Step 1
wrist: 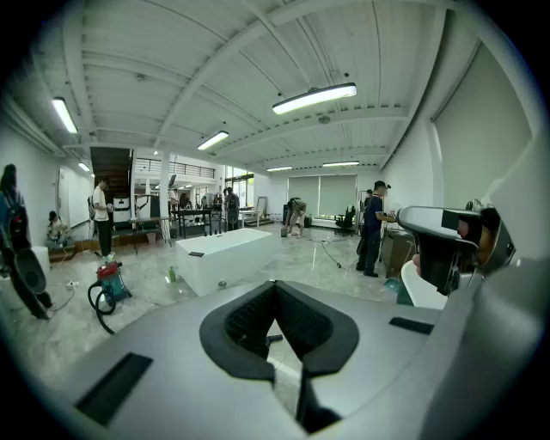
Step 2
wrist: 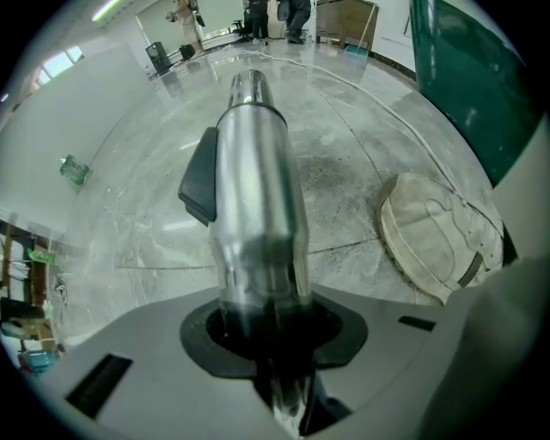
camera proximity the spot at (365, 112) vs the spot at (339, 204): The spot at (339, 204).
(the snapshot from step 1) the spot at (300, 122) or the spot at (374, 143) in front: The spot at (300, 122).
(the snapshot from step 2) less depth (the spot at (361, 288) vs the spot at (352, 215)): The spot at (361, 288).
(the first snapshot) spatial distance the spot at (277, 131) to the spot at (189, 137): 227 centimeters.
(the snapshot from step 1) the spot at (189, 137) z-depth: 271 centimeters.
